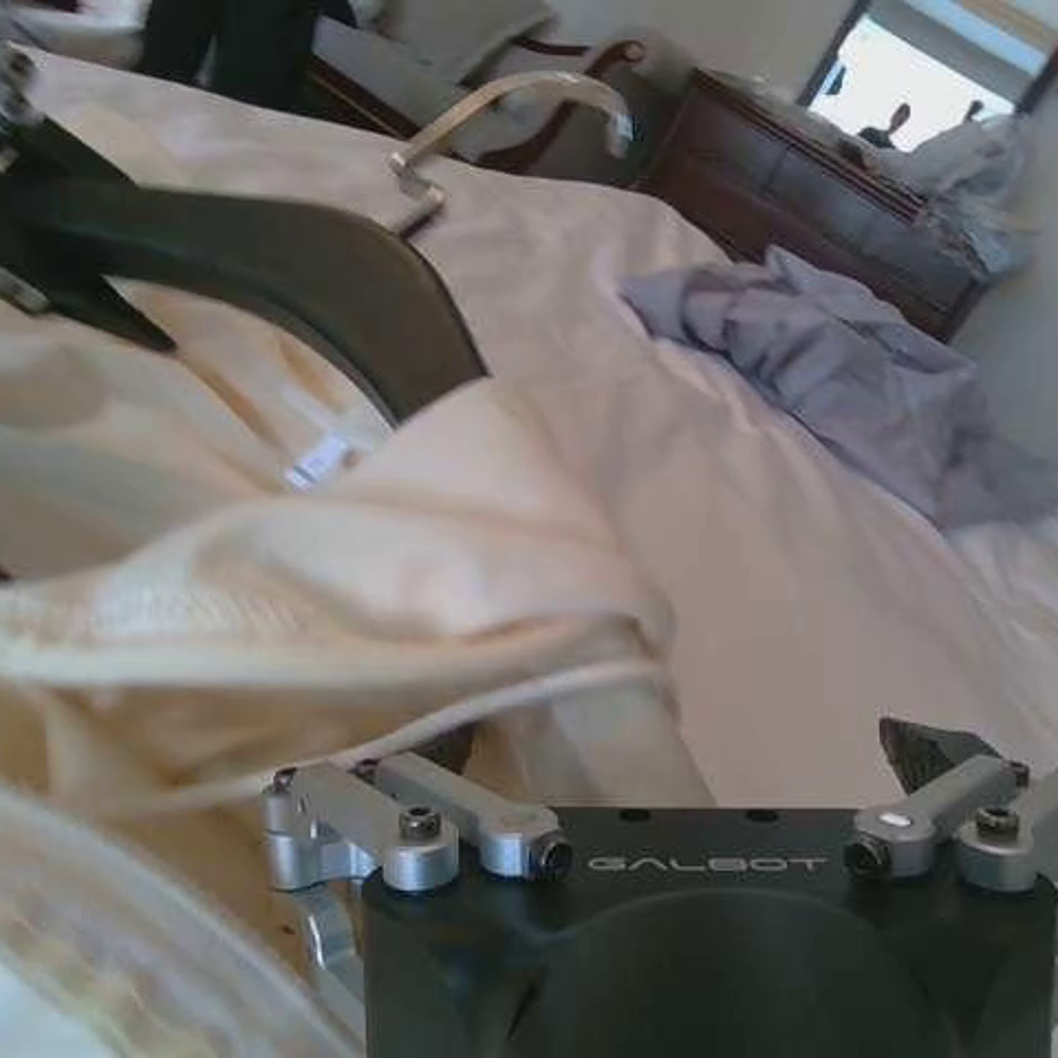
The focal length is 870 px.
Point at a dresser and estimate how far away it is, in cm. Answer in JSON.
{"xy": [750, 170], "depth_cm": 274.0}
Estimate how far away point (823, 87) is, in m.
2.98
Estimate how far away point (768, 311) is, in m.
0.84
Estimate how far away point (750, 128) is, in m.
2.70
